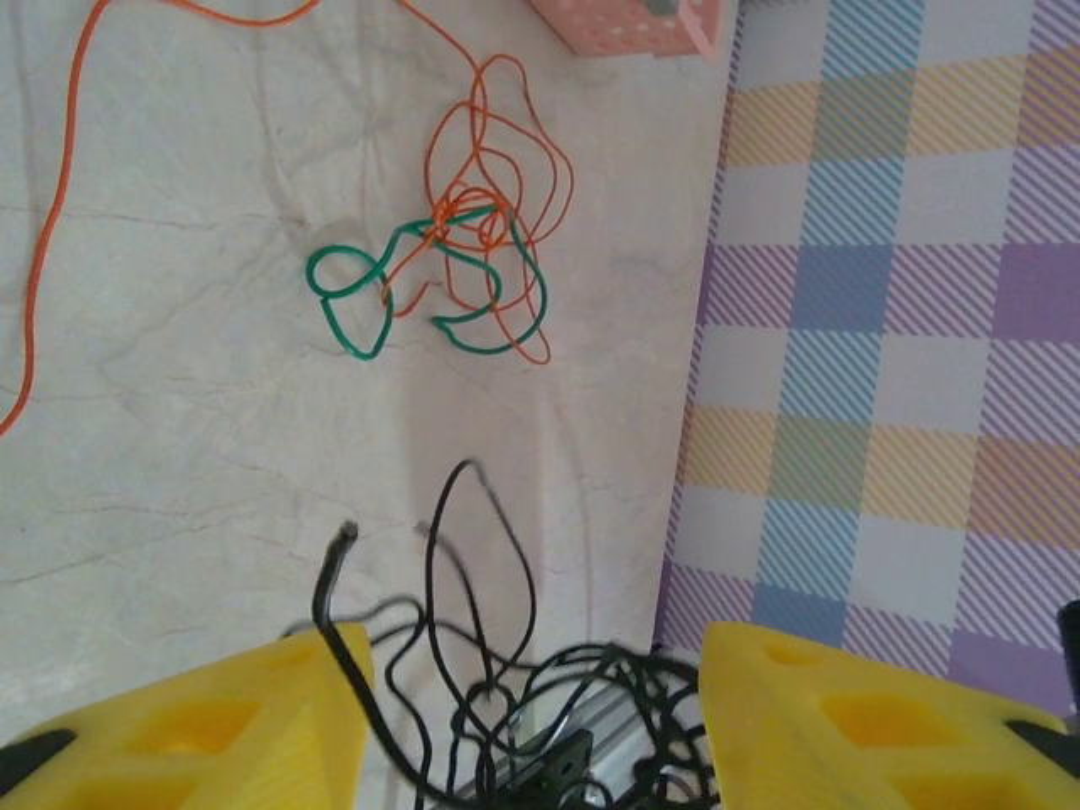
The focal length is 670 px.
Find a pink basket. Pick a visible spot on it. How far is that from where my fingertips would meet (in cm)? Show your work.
Where the fingertips would meet: pixel (536, 658), depth ≈ 9.3 cm
Pink basket: pixel (594, 26), depth ≈ 35.5 cm
Forward = object depth - fingertip depth = 35.5 - 9.3 = 26.2 cm
Right of the fingertips ≈ 3.4 cm
Down from the fingertips ≈ -24.1 cm
Straight-line distance = √(forward² + right² + down²) = √(26.2² + 3.4² + (-24.1)²) = 35.8 cm
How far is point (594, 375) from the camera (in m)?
0.473
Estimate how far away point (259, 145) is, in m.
0.226
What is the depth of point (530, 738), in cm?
45.2
